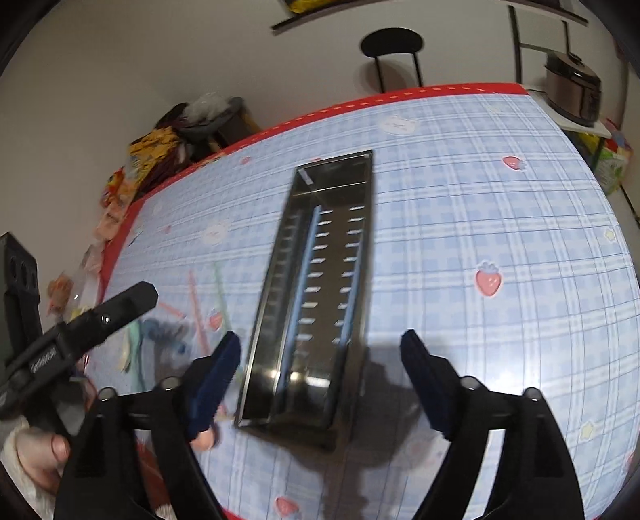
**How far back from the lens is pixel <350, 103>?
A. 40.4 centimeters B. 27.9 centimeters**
A

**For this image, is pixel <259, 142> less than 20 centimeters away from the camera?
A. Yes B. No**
B

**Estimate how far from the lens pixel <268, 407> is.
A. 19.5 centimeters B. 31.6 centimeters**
A

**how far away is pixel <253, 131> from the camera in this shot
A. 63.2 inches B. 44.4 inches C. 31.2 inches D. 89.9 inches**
B

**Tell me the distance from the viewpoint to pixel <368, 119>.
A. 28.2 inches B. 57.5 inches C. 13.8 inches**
C

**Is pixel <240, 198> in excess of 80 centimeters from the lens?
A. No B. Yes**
A

